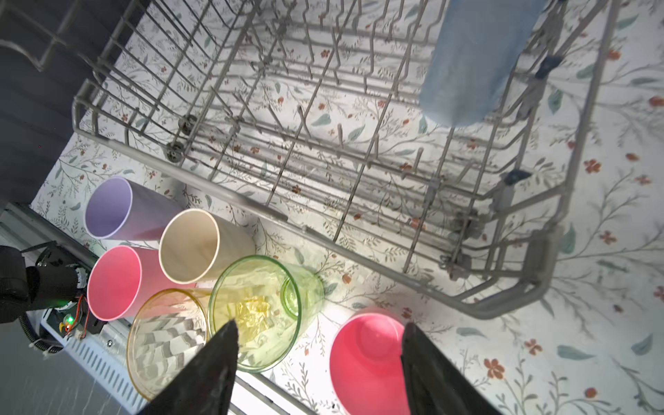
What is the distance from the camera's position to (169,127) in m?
0.459

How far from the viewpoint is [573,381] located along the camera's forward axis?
0.234 meters

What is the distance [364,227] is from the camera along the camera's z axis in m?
0.322

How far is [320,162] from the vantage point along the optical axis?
1.187ft

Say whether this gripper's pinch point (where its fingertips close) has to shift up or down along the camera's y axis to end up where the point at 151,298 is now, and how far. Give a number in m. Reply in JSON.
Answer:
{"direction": "down", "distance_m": 0.033}

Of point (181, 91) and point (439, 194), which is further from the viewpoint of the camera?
point (181, 91)

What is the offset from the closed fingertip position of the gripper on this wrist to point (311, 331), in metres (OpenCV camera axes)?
(-0.010, 0.109, 0.212)

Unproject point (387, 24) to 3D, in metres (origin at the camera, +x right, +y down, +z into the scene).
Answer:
(0.115, -0.283, 0.394)

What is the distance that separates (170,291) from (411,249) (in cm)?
24.7

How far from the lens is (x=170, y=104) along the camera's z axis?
18.65 inches

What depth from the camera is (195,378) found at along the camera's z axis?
0.064m

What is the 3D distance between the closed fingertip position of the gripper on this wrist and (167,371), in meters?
0.219

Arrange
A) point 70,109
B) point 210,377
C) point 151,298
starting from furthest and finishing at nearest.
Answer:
point 70,109 → point 151,298 → point 210,377

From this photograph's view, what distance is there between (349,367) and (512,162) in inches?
12.09

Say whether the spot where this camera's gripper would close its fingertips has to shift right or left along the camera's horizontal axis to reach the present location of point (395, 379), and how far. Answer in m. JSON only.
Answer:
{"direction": "right", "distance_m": 0.082}

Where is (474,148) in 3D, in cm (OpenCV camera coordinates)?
(20.9, -6.8, 31.3)

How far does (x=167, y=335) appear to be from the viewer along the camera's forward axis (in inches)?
9.35

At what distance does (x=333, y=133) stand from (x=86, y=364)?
1.715 feet

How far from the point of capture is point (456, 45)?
208 mm

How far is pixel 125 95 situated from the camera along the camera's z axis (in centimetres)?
51.5

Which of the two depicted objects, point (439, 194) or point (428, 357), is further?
point (439, 194)

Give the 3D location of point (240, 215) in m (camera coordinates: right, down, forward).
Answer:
(-0.127, 0.021, 0.372)

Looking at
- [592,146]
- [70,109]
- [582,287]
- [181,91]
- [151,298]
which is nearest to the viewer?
[151,298]

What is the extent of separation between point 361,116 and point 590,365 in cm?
37.2

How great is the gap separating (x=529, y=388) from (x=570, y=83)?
1.158ft

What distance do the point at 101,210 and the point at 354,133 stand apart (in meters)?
0.375

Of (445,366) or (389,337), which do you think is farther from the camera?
(389,337)
